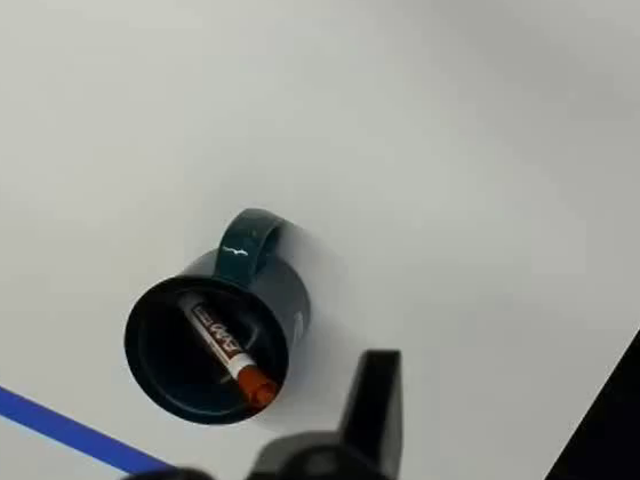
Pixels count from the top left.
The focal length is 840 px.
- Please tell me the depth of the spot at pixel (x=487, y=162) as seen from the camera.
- 57.1 centimetres
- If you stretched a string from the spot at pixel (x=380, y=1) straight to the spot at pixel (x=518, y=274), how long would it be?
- 20.9 centimetres
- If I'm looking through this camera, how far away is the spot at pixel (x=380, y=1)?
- 55.7 centimetres
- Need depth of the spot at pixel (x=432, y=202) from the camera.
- 58.6 centimetres
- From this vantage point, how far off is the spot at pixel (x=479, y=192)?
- 57.8 centimetres
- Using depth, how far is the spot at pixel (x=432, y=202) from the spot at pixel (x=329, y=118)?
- 9.1 centimetres
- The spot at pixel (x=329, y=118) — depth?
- 58.4 centimetres
